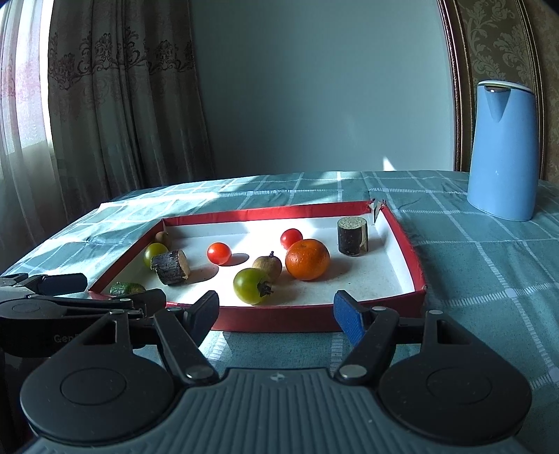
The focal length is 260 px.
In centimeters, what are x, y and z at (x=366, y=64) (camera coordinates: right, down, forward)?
(36.1, -68.0, 85.0)

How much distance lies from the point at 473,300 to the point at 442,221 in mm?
177

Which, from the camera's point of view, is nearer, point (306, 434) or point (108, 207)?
point (306, 434)

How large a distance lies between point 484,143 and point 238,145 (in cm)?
115.2

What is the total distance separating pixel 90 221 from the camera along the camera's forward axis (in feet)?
1.783

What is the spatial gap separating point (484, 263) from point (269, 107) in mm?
1127

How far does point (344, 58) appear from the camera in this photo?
0.877m

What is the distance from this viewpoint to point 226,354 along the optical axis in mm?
182

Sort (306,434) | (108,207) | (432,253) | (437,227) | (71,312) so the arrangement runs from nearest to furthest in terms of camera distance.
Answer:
(306,434) < (71,312) < (432,253) < (437,227) < (108,207)

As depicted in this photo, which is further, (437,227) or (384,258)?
(437,227)

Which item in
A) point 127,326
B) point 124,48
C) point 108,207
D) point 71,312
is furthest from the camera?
point 124,48

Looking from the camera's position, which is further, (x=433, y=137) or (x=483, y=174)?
(x=433, y=137)

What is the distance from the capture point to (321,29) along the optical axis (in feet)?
2.798

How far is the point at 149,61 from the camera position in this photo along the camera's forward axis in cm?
97.4

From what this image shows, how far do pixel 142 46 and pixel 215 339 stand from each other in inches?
48.13

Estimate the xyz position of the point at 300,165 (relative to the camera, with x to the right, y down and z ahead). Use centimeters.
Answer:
(10.8, -31.6, 118.5)

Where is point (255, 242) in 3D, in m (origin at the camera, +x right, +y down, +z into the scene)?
(-0.028, 0.011, 0.338)

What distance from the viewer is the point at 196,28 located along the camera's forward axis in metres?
1.067

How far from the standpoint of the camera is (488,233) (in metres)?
0.280

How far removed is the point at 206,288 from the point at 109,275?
119 millimetres

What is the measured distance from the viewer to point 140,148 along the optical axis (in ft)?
3.283

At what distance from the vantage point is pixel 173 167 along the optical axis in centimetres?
121.2

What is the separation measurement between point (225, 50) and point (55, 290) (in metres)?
1.340
